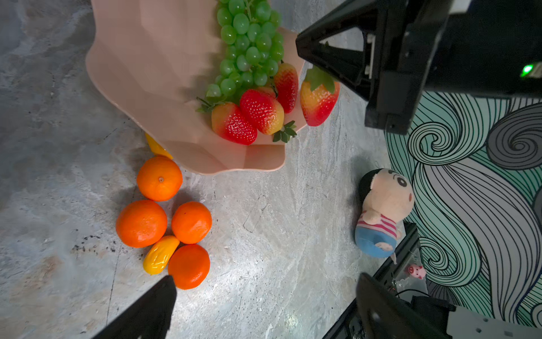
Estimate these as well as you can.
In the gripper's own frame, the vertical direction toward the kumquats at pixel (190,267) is down.
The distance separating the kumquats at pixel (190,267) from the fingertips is 14cm.
